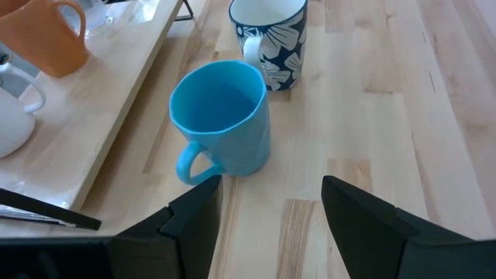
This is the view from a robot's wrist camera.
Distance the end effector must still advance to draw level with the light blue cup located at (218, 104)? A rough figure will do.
~177 millimeters
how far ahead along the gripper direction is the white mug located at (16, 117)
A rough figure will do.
~190 millimeters
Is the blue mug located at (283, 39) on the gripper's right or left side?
right
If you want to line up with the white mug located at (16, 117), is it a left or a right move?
left
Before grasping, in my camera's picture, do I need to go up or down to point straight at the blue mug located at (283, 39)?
up
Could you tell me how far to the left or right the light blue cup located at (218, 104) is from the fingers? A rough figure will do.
46 millimeters to the left
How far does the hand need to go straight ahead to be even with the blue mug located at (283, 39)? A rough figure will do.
~182 millimeters
